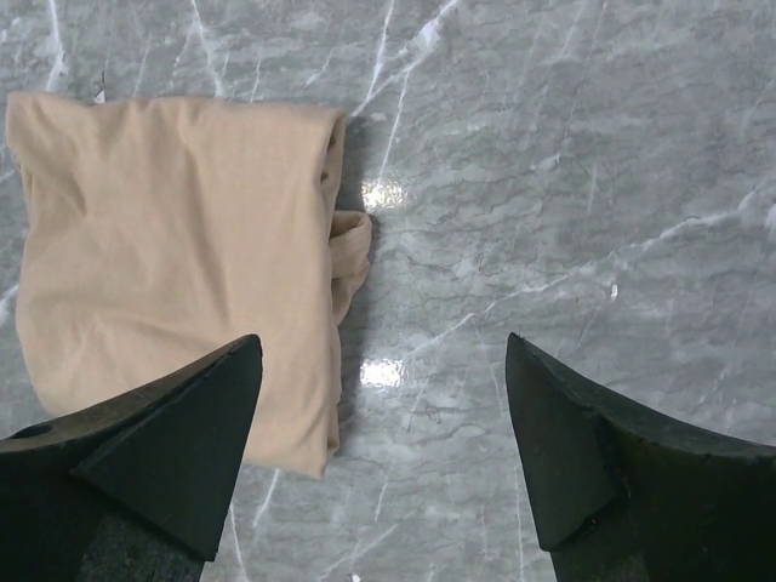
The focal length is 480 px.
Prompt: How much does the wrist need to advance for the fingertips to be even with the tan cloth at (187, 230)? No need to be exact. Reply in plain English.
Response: 14 centimetres forward.

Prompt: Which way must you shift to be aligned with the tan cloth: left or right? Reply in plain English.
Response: Left, judging by the image.

